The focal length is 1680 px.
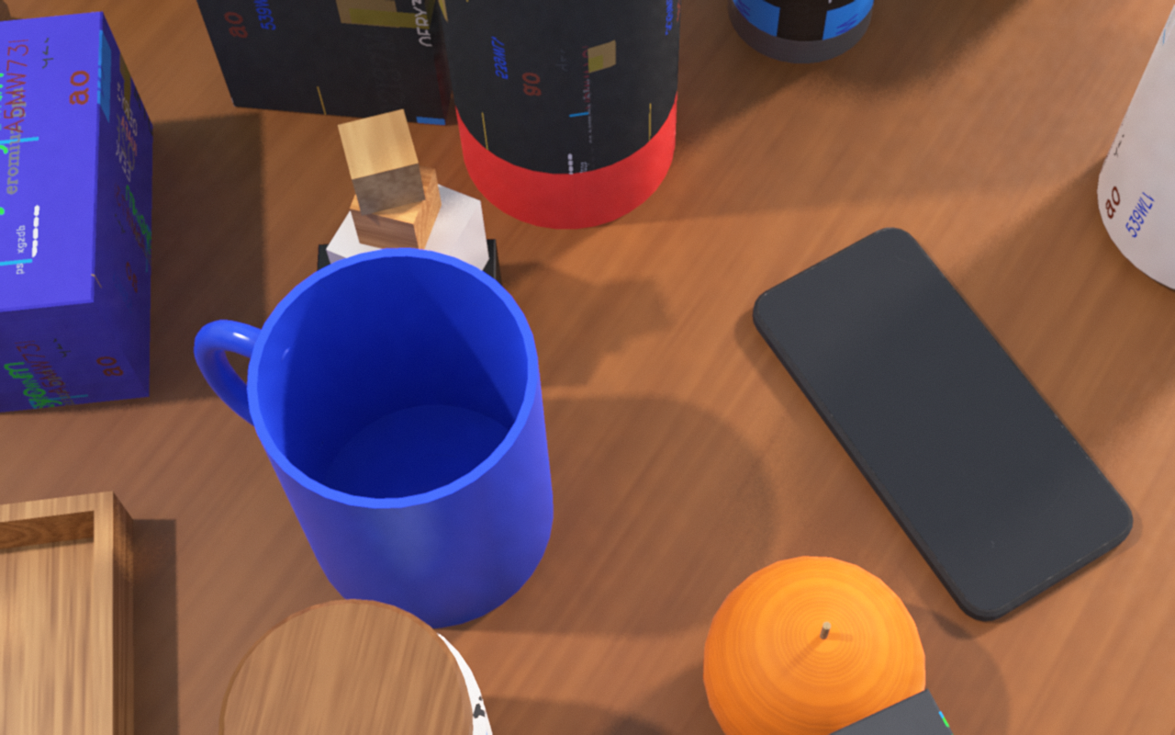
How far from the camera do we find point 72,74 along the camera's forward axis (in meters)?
0.617

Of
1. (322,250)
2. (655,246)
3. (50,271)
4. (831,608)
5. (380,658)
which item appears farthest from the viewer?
(655,246)

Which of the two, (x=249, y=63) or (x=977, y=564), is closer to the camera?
(x=977, y=564)

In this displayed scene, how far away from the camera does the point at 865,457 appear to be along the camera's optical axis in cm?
61.4

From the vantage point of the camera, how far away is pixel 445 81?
685 mm

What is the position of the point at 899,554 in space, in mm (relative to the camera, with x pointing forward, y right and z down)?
(605, 113, 67)

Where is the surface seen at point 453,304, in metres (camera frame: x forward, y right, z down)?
(0.558, -0.045, -0.021)

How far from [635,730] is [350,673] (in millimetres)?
136

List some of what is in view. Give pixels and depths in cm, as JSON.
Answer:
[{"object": "cube", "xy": [382, 162], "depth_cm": 54.1}]

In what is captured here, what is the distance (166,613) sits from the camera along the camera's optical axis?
0.602 metres

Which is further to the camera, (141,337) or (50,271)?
(141,337)

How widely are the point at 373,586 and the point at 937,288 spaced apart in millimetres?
246

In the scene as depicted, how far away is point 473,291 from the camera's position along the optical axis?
1.777 ft

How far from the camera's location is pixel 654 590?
0.601 meters

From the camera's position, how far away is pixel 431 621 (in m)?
0.590

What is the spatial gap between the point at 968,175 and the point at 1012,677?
8.20 inches

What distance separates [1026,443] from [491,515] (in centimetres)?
21.1

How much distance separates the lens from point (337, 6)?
0.633 metres
